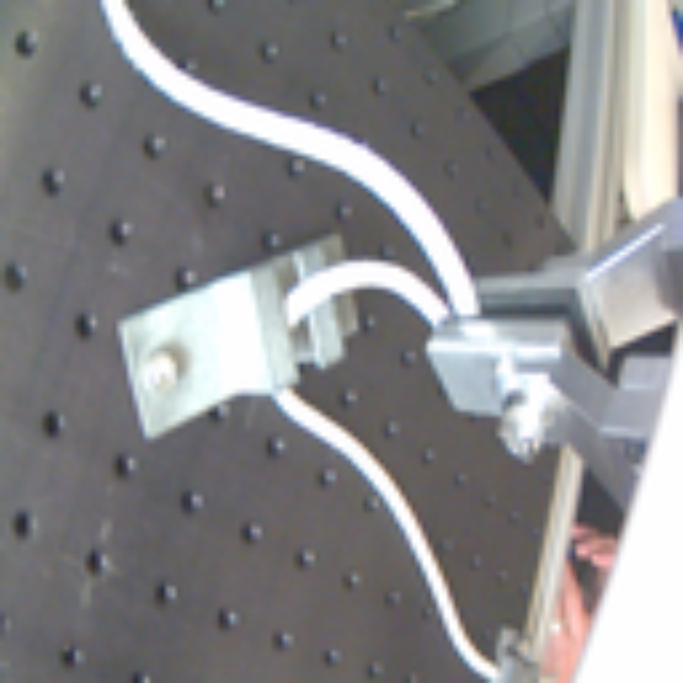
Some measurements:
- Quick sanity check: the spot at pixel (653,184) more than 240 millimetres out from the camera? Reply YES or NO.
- YES
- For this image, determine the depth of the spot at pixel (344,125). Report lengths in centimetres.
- 22 centimetres
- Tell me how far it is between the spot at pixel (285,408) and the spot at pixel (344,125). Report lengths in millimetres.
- 90 millimetres
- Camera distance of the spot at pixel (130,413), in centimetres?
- 17 centimetres
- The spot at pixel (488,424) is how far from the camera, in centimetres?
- 27 centimetres
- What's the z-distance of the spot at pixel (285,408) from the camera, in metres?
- 0.20 metres
